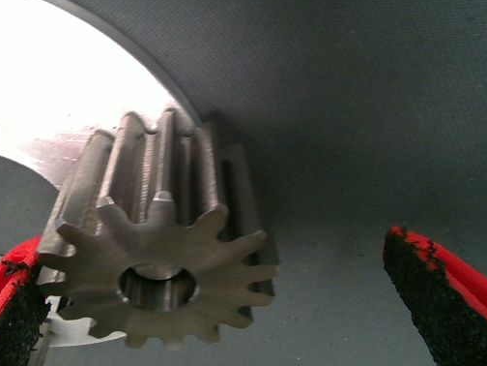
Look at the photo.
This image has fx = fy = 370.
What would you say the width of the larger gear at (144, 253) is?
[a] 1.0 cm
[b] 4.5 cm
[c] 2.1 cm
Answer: [b]
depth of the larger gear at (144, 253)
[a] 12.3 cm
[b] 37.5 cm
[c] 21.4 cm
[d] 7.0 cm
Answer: [d]
